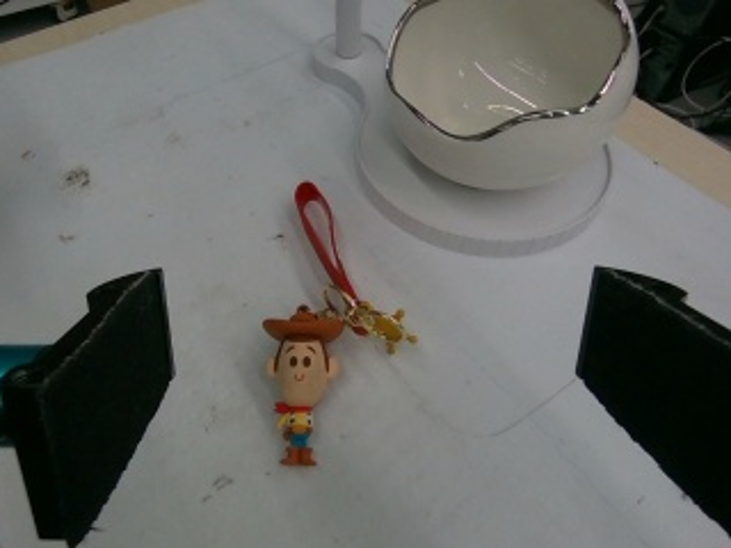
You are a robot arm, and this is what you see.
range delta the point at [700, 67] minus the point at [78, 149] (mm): 1029
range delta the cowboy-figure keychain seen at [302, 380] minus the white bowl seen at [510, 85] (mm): -104
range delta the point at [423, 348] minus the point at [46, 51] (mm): -182
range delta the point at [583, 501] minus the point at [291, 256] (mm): -72
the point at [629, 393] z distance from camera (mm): 91
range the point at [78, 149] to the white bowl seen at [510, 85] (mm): 308
